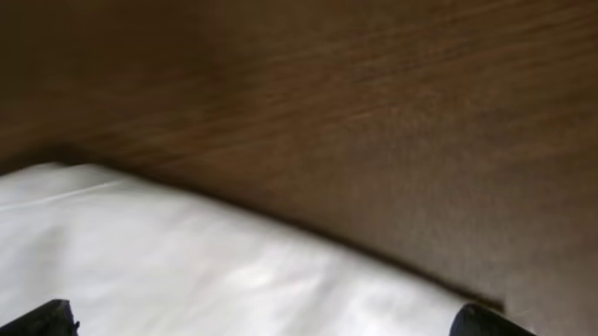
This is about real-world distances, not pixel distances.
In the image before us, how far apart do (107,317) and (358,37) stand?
168mm

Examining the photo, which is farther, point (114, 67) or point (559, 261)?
point (559, 261)

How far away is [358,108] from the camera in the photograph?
180mm

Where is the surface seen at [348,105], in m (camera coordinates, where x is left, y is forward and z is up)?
(-0.021, 0.180, 0.027)

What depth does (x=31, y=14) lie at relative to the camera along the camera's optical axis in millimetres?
167

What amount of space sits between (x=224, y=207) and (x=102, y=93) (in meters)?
0.073

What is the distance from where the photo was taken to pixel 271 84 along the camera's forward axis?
0.581ft

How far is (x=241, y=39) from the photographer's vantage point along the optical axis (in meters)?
0.175

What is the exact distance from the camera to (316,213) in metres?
0.183

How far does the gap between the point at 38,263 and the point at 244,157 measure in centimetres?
10.5

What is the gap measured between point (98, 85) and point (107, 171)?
38 mm

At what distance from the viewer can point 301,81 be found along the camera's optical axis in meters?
0.178

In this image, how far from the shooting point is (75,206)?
6.88 inches

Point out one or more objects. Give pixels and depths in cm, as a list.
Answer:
- white cloth (178,277): 18.1 cm

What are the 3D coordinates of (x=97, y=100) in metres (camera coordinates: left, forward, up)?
(0.088, 0.172, 0.029)

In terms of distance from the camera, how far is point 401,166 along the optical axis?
18.4cm
